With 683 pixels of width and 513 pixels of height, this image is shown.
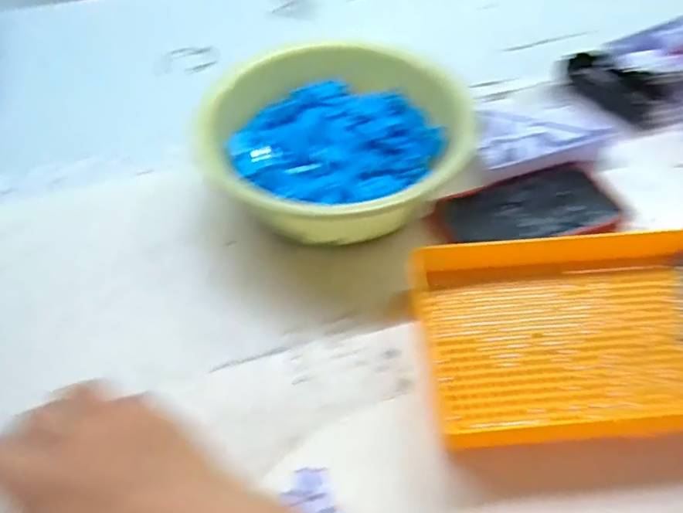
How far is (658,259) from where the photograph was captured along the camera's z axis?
432 mm

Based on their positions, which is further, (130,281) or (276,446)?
(130,281)

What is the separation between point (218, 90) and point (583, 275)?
0.345 meters

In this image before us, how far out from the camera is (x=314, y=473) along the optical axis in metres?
0.329

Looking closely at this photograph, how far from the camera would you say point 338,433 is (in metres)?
0.372

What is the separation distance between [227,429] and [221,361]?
58 mm

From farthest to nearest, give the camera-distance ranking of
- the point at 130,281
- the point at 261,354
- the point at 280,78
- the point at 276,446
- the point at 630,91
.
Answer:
the point at 630,91, the point at 280,78, the point at 130,281, the point at 261,354, the point at 276,446

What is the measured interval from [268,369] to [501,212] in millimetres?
251

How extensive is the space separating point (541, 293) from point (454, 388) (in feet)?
0.377

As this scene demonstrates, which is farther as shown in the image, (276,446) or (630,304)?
(630,304)

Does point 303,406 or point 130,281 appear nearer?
point 303,406

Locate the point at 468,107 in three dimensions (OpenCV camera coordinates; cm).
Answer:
(10.6, -12.5, 45.7)

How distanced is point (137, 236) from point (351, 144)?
214 millimetres

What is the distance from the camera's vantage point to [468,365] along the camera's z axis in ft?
1.283

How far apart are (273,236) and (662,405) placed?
1.014ft

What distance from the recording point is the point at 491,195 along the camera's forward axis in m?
0.509

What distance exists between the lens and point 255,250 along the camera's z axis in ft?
1.529

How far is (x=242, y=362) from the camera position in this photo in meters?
0.411

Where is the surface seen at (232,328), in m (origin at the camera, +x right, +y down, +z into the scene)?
(-0.086, 0.057, 0.433)

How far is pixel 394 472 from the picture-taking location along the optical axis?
35.2 cm

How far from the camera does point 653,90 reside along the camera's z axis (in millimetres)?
580

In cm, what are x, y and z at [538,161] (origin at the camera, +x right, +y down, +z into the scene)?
(17.9, -8.6, 49.8)

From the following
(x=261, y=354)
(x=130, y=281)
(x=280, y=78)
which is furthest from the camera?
(x=280, y=78)
